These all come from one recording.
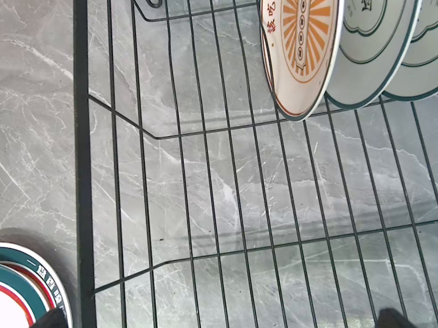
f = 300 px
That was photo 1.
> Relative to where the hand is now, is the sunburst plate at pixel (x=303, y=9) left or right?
Right, judging by the image.
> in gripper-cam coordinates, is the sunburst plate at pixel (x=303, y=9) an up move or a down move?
In the picture, up.
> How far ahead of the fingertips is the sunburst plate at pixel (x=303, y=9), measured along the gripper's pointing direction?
About 20.3 cm, forward only.
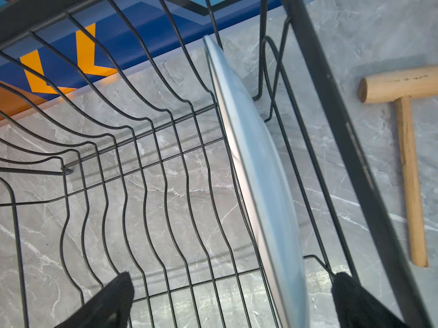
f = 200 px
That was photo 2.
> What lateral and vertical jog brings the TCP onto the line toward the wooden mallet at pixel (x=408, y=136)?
It needs 17.1 cm to the right and 2.8 cm up.
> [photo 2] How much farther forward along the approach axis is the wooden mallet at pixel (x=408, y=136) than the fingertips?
12.2 cm or so.
